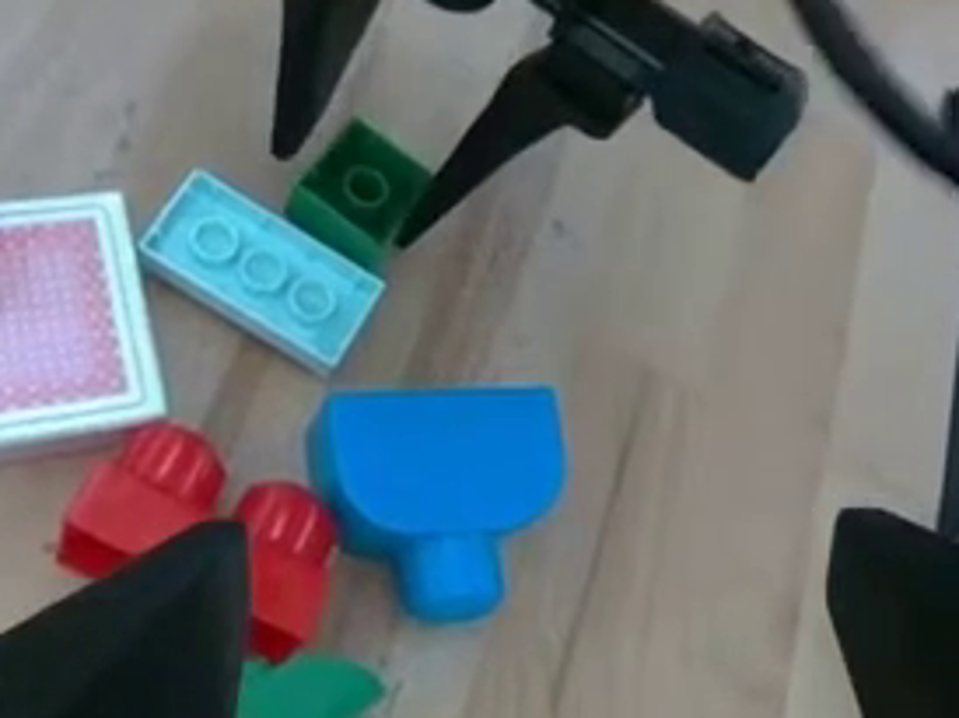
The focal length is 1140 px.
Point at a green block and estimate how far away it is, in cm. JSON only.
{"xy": [355, 197], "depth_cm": 32.7}
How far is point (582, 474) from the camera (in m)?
0.338
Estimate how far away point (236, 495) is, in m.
0.303
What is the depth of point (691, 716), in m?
0.319
